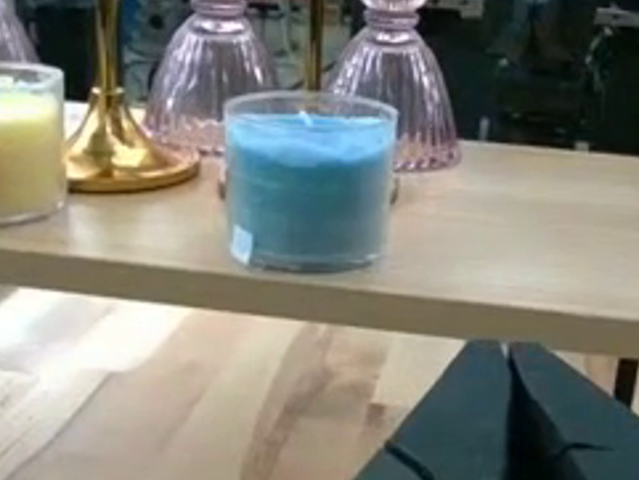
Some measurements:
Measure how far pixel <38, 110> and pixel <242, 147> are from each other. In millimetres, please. 95 millimetres.
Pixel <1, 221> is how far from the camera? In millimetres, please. 355 millimetres.
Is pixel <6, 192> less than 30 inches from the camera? Yes.
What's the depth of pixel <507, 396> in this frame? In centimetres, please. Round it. 9 centimetres.
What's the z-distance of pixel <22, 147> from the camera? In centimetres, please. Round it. 36 centimetres.
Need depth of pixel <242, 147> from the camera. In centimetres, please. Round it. 32 centimetres.
